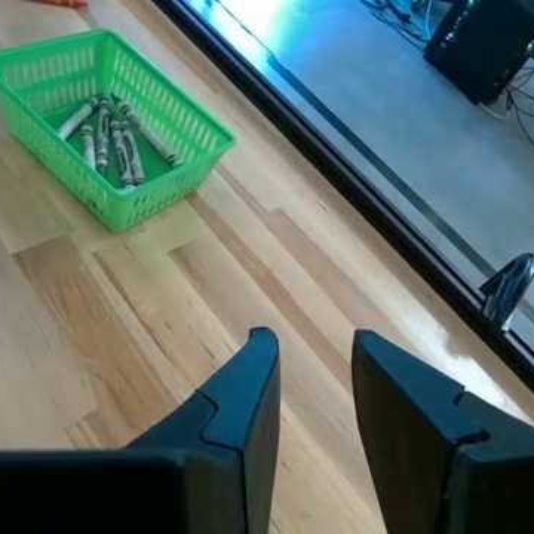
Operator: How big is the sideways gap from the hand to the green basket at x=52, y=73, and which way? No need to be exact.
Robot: 7 inches left, approximately.
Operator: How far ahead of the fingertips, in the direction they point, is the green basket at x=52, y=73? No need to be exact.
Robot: 12 inches ahead.
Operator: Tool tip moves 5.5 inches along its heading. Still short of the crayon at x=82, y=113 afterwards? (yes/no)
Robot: yes
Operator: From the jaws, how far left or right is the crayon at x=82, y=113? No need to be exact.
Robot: That's 7 inches left.
